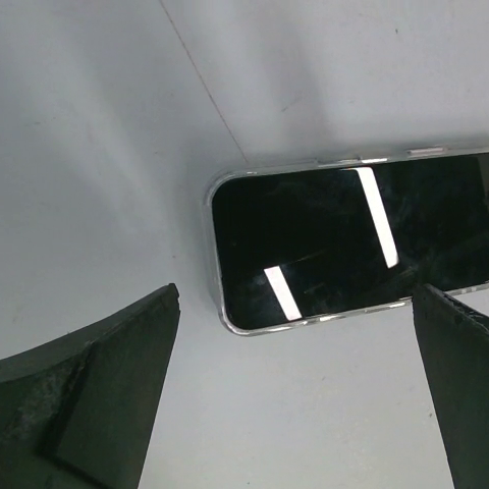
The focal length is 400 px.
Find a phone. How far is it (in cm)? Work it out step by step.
Position in the image: (319, 241)
Endpoints: (361, 158), (380, 309)
Apparent span = √((380 - 361)² + (309 - 158)²) = 152 px
True span ≈ 7.4 cm
Distance = focal length × true span / apparent span = 400 × 7.4 / 152 = 19.5 cm
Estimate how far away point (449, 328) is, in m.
0.12
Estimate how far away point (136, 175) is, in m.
0.15
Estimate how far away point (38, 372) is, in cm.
7.4
